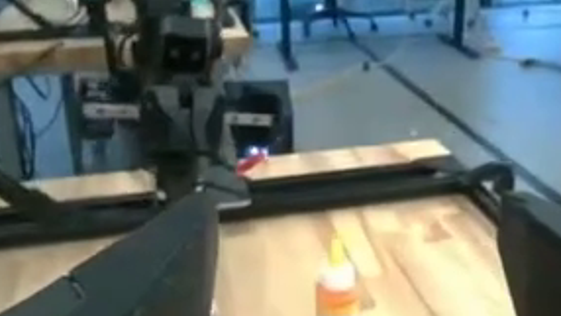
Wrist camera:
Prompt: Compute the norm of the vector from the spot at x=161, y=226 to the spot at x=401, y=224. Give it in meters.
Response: 0.694 m.

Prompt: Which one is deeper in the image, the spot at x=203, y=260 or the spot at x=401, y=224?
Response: The spot at x=401, y=224.

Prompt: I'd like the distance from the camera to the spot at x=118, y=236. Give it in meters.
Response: 0.769 m.

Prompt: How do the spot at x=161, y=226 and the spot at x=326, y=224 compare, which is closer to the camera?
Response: The spot at x=161, y=226.

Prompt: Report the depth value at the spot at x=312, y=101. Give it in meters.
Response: 3.480 m.

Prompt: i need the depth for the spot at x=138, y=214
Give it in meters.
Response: 0.768 m.

